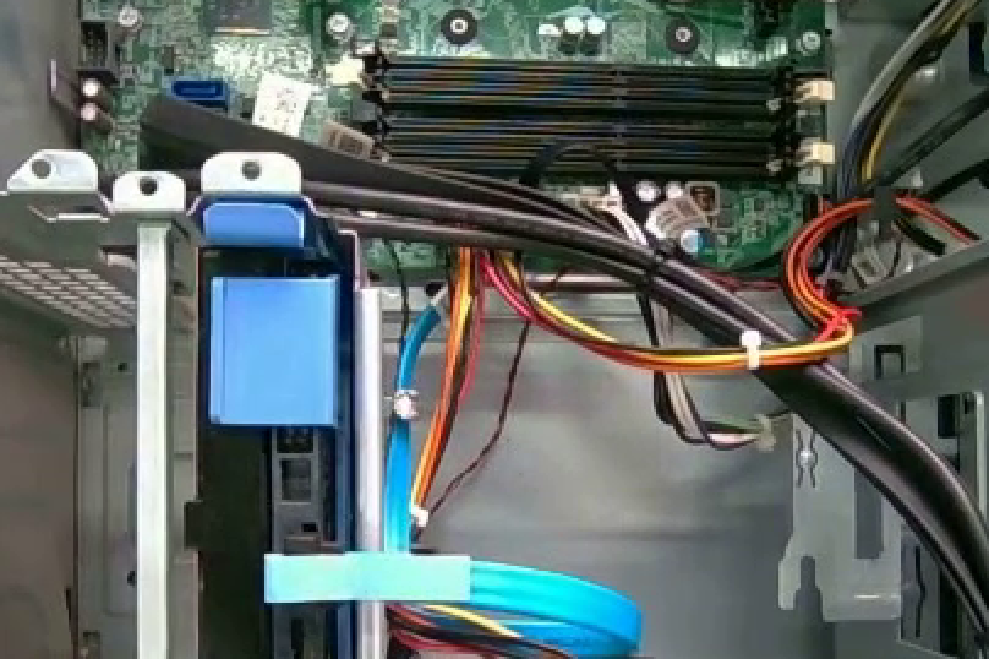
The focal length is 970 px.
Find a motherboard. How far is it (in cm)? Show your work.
Location: (463, 18)
Opposite edges: (82, 67), (828, 67)
Apparent span = 828 - 82 = 746 px
Actual span ≈ 24.2 cm
Depth = focal length * actual span / apparent span = 970 * 24.2 / 746 = 31.5 cm
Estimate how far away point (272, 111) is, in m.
0.24
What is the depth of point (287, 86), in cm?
24.2
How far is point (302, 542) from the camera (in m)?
0.17
